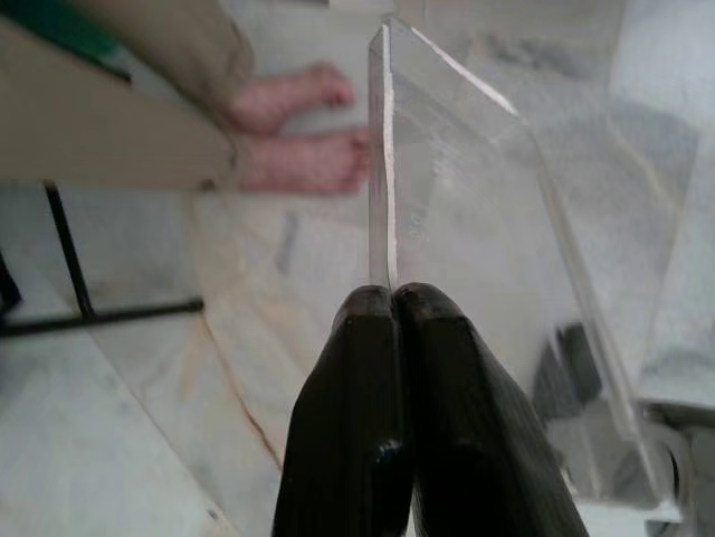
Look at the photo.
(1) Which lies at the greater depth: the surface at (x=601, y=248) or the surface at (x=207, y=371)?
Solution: the surface at (x=207, y=371)
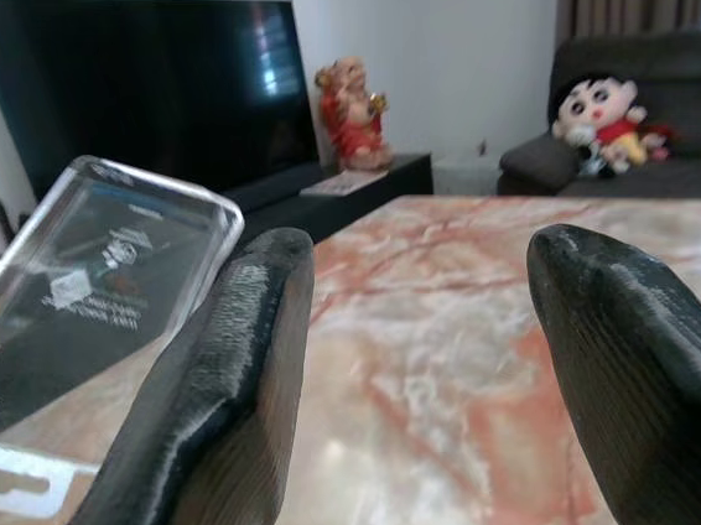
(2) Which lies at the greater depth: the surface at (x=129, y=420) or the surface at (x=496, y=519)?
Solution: the surface at (x=496, y=519)
